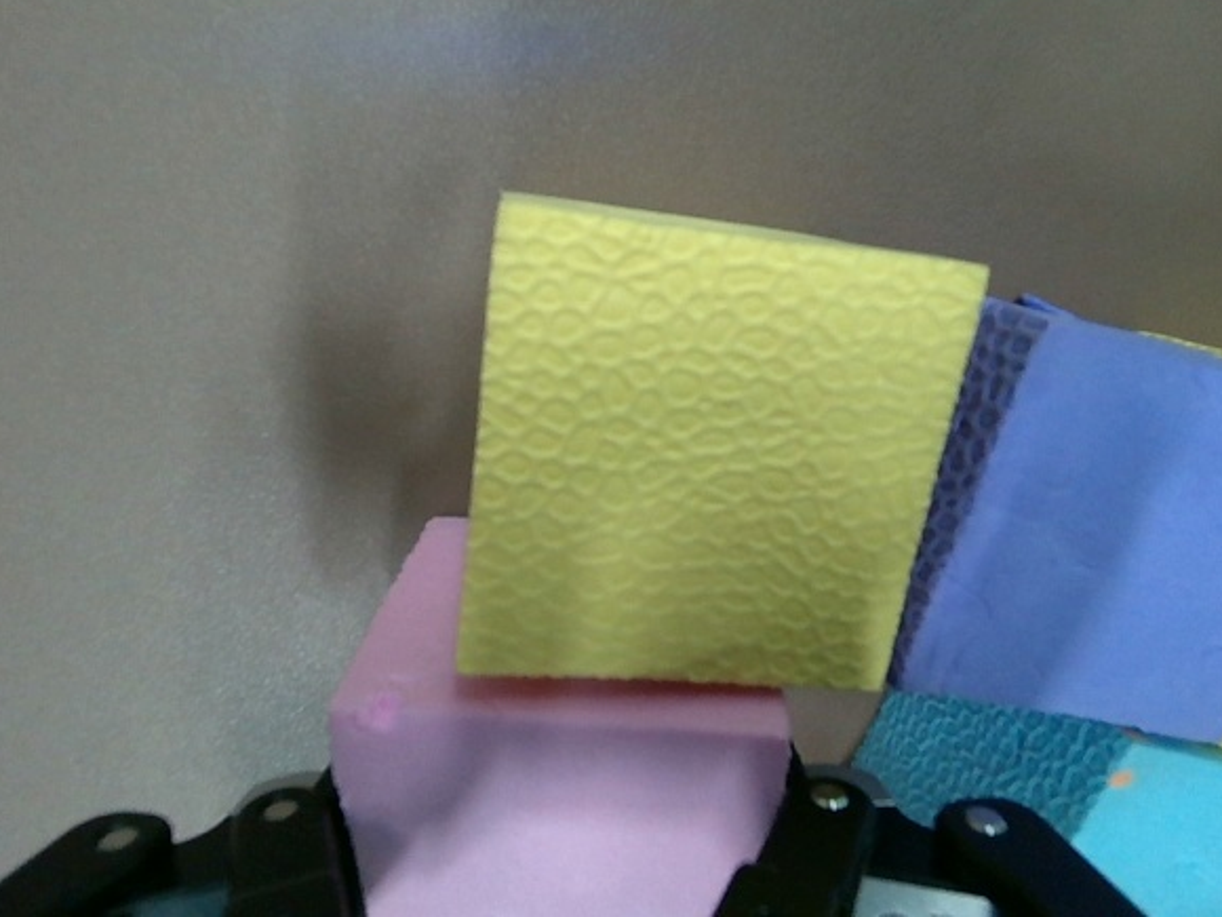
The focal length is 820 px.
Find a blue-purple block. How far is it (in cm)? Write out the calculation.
Location: (1113, 538)
Edge pixels: (1070, 712), (1168, 344)
Span in pixels = √((1168 - 1070)² + (712 - 344)²) = 381 px
Actual span ≈ 5.5 cm
Distance from the camera = focal length × actual span / span in pixels = 820 × 5.5 / 381 = 11.8 cm
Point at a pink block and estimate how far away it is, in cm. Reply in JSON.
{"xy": [561, 804], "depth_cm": 10.5}
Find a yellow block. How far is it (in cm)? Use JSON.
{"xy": [719, 475], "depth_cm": 9.6}
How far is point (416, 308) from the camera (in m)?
0.15
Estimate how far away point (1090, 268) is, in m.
0.17
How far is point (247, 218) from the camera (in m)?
0.14
